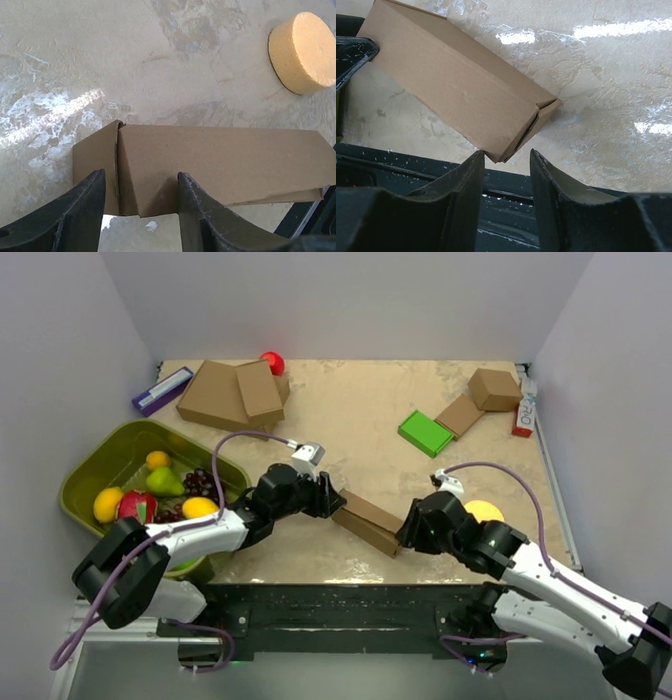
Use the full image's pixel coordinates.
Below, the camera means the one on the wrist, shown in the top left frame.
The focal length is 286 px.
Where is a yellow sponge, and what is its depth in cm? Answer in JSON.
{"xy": [305, 52], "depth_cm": 35.8}
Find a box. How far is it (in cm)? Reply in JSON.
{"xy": [224, 162], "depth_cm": 17.3}
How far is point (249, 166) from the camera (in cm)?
18.0
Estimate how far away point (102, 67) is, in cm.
25.7
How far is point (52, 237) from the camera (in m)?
0.071
